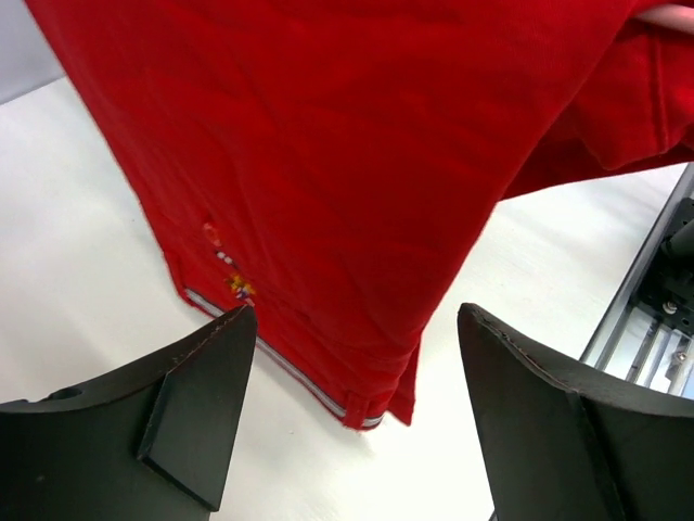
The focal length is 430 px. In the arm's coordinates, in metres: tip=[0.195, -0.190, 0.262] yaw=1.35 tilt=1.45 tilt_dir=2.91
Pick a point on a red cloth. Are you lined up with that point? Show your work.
Red cloth: pixel (336, 143)
Going straight down, the gripper lands at: (331, 444)
Gap right in the image: about -0.010 m
Gap up in the image: about 0.040 m
Image right, in the arm's axes = (cos(yaw), sin(yaw)) = (cos(1.35), sin(1.35)) = (0.219, 0.976)
Image up, in the arm's axes = (-sin(yaw), cos(yaw)) = (-0.976, 0.219)
Move = gap right * image right + gap up * image up = -0.010 * (0.219, 0.976) + 0.040 * (-0.976, 0.219) = (-0.041, -0.001) m
New position = tip + move = (0.195, -0.190) + (-0.041, -0.001) = (0.154, -0.191) m
Distance to move = sqrt((-0.041)^2 + (-0.001)^2) = 0.041 m
Lined up (within 0.02 m)? 0.041 >= 0.02, so no
